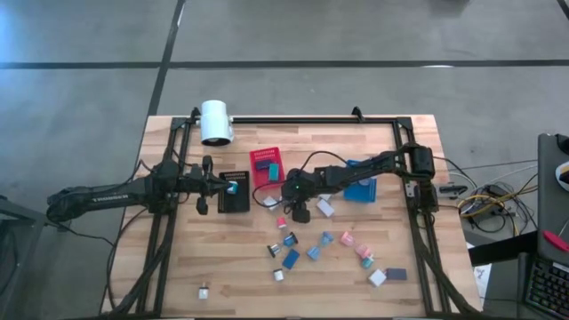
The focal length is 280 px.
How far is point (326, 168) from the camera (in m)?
0.854
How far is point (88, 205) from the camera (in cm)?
83.8
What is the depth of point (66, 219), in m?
0.816
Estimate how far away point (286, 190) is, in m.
0.917
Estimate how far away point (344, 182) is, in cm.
81.4
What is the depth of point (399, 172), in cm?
71.1
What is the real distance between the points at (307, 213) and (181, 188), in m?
0.410
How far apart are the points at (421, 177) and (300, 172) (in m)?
0.326
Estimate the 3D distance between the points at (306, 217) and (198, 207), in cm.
34.5
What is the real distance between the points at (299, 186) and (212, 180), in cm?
27.8
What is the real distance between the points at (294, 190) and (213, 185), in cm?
25.8
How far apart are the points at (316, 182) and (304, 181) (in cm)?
3.8
